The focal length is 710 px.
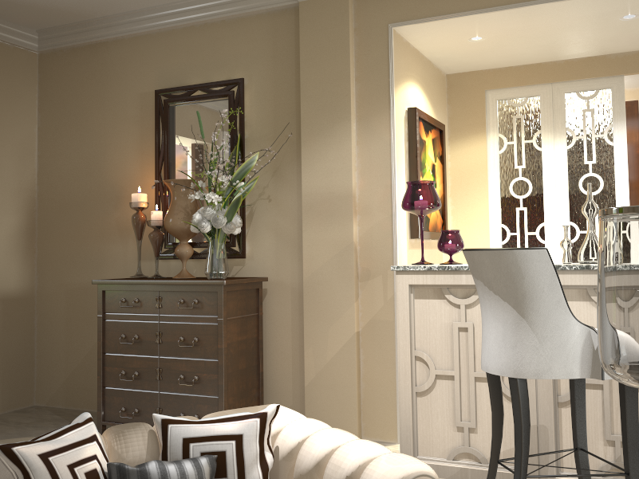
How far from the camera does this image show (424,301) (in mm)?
3018

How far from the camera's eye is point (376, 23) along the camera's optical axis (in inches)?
140

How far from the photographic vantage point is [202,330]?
3448 mm

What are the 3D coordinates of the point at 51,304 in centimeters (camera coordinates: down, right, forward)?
(41, -169, 445)

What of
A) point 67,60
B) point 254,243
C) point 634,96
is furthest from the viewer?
point 634,96

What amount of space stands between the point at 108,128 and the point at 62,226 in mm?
695

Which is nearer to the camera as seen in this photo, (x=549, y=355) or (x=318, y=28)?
(x=549, y=355)

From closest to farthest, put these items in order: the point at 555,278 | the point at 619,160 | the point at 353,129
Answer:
1. the point at 555,278
2. the point at 353,129
3. the point at 619,160

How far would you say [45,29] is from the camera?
4.45m

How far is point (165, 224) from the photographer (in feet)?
12.2

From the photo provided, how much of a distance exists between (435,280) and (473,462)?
2.46ft

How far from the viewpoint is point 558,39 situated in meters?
3.79

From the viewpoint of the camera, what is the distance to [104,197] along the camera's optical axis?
4284mm

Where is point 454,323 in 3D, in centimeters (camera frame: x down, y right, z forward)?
(35, 56, 295)

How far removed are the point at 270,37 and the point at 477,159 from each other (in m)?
1.52

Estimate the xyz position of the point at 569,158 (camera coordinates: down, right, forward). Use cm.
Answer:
(-49, 149, 421)

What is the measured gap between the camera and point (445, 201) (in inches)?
165

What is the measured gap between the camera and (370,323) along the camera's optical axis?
11.7 ft

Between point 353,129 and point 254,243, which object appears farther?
point 254,243

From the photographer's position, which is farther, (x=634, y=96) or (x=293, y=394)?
(x=634, y=96)

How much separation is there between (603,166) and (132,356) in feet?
9.36

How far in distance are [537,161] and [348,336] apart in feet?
5.55

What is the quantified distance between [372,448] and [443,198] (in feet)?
9.64
